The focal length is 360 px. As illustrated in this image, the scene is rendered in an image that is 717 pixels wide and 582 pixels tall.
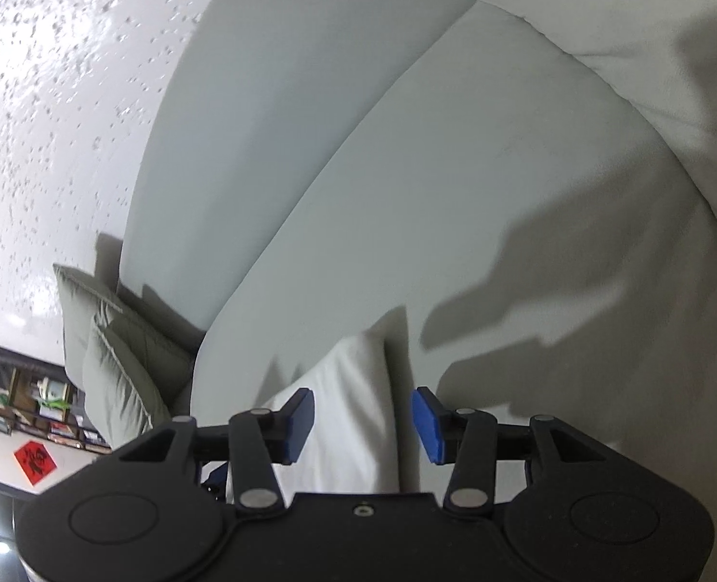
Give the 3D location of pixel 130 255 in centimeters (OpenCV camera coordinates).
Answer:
(-47.9, -8.3, 65.0)

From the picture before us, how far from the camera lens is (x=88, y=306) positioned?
69.3cm

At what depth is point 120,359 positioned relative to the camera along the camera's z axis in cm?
63.8

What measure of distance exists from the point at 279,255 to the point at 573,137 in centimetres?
36.3

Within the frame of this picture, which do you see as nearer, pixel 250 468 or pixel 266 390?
pixel 250 468

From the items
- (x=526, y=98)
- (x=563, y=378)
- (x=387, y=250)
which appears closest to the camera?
(x=563, y=378)

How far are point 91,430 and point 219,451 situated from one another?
88.01 inches

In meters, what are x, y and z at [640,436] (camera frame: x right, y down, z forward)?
(0.095, 0.047, 0.086)

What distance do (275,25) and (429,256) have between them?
326mm

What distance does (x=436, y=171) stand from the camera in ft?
0.775

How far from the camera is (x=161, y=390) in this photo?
0.768 m

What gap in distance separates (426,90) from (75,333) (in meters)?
1.041

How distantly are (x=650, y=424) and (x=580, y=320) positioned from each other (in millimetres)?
51

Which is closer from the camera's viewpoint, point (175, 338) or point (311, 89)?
point (311, 89)

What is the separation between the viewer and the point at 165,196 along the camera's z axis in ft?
1.703

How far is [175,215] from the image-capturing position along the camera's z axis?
1.782ft

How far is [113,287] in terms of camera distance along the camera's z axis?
836 millimetres

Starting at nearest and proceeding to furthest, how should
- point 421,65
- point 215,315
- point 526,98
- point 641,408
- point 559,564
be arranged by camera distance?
1. point 559,564
2. point 641,408
3. point 526,98
4. point 421,65
5. point 215,315

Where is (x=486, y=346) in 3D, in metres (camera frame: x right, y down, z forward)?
(0.059, 0.025, 0.157)

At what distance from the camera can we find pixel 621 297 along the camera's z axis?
0.111 meters

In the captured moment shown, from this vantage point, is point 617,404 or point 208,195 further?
point 208,195

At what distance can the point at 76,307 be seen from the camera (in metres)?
0.698

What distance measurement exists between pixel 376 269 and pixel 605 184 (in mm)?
164
